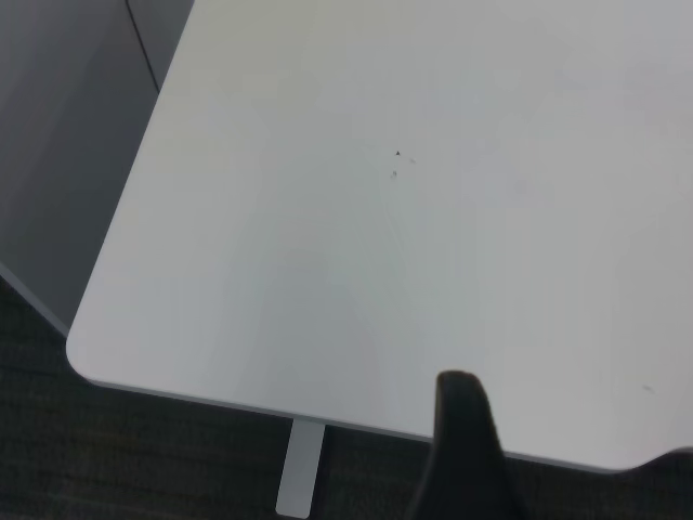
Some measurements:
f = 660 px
> Which has the lower depth value, the spot at pixel (639,34) or the spot at pixel (364,459)?
spot at pixel (639,34)
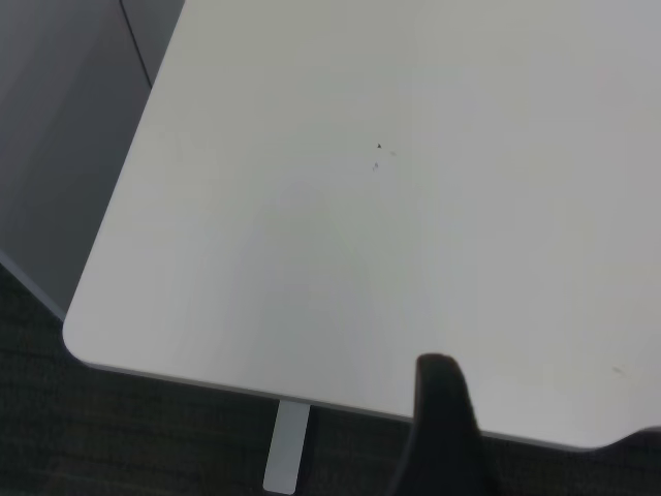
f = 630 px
> Which has the lower depth value, the spot at pixel (599,79) or the leg seen at (287,445)?
spot at pixel (599,79)
